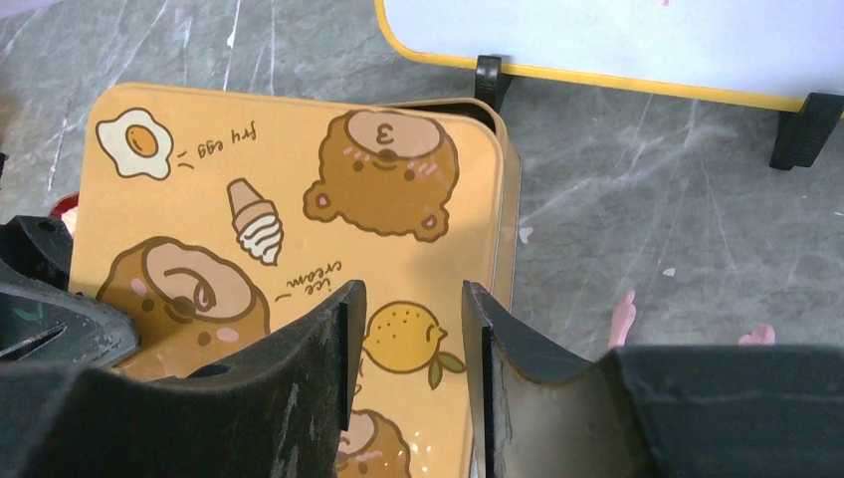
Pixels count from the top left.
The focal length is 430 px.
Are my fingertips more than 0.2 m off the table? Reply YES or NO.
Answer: NO
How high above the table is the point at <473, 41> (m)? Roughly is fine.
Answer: Its height is 0.04 m.
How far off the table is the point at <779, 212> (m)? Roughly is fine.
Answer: Its height is 0.00 m.
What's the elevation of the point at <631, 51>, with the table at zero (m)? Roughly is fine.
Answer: It's 0.04 m up.
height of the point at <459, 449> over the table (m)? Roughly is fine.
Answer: It's 0.08 m up.
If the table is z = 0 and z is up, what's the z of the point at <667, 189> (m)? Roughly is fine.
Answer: It's 0.00 m up.
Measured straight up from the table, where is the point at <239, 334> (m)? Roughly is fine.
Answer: Its height is 0.11 m.
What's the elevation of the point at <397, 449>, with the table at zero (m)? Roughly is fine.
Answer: Its height is 0.08 m.
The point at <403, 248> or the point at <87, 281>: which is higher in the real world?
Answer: It's the point at <87, 281>.
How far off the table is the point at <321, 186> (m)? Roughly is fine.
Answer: Its height is 0.11 m.
